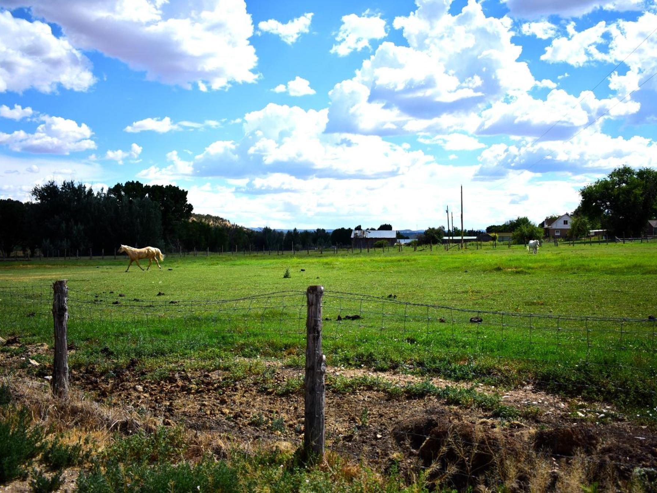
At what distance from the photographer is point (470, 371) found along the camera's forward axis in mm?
9833

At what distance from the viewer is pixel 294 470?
6.00 meters

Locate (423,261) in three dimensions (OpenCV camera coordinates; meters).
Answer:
(9.20, 1.44, 49.24)

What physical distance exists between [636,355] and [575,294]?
12.3 meters

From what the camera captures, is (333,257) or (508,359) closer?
(508,359)

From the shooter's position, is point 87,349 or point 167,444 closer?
point 167,444

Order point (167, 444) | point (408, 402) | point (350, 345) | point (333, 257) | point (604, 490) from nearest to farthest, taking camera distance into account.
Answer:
point (604, 490), point (167, 444), point (408, 402), point (350, 345), point (333, 257)

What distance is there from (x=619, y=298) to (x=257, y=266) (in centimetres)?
3639

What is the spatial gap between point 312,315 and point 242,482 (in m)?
2.03

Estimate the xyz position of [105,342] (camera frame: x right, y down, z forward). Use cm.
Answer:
(-569, 246, 1327)

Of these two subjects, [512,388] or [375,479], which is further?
[512,388]

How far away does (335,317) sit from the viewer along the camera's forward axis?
17344 millimetres

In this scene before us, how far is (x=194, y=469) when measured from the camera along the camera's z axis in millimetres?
5839

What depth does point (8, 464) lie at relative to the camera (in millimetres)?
5864

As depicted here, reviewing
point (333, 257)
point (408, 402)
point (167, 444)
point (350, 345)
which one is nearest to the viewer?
point (167, 444)

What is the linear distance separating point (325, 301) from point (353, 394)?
523 inches

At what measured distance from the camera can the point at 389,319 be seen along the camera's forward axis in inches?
657

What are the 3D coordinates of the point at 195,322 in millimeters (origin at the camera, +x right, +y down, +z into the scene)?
(-4184, 2394, 16294)

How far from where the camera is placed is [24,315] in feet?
58.9

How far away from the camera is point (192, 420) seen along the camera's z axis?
799cm

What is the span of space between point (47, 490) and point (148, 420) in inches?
80.6

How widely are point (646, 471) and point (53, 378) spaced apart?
8.94 metres

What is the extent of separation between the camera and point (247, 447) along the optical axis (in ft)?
22.0
